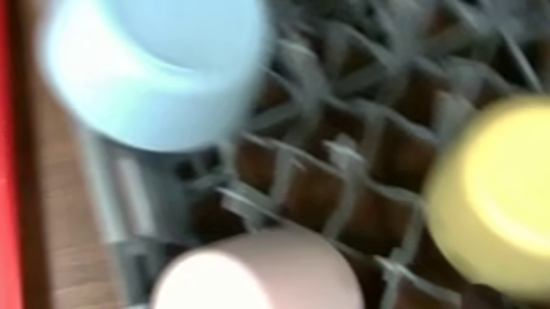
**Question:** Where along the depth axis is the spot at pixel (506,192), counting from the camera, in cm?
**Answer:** approx. 23.9 cm

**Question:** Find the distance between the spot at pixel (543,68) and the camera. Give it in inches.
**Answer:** approx. 13.8 in

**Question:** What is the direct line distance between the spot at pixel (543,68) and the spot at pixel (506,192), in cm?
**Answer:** approx. 13.9 cm

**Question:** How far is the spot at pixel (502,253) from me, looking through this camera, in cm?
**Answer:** approx. 24.8 cm

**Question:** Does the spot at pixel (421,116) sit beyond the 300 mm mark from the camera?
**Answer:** yes

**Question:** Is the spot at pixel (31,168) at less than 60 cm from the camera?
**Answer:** yes

